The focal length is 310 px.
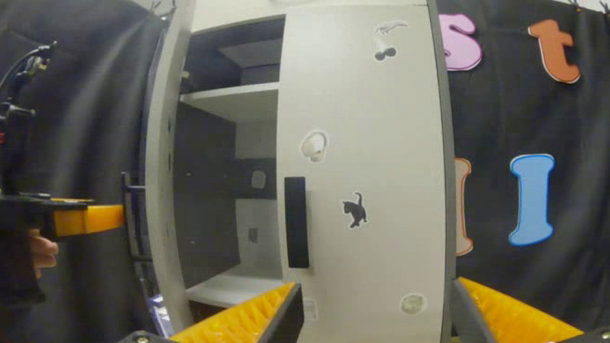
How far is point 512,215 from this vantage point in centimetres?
69.9

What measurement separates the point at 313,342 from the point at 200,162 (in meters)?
0.471

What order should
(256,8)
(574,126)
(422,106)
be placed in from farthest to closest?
(574,126)
(256,8)
(422,106)

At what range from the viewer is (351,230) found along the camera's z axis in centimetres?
43.7

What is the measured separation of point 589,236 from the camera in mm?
617

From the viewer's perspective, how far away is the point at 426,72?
41.9cm

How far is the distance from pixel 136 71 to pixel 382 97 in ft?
2.934

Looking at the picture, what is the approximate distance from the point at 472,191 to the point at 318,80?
1.845 feet

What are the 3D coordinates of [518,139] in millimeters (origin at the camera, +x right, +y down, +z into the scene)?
(608, -102, 691)

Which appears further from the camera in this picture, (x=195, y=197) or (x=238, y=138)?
(x=238, y=138)

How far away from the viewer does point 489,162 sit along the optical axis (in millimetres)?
714

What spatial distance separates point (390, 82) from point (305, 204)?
0.251m

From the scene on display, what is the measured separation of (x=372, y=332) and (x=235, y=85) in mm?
734

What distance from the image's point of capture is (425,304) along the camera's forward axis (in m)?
0.401

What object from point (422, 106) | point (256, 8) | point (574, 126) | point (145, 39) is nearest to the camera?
point (422, 106)

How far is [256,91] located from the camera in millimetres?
525

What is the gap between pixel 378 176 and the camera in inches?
16.97

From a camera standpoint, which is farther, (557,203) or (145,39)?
(145,39)

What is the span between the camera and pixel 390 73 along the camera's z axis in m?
0.434

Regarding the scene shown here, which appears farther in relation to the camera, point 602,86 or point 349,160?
point 602,86

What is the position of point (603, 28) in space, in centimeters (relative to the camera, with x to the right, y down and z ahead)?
(106.9, -62.7, 55.5)

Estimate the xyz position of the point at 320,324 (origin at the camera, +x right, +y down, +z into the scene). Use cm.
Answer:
(1.2, 29.2, 44.3)

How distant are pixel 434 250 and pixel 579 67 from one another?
0.913 m
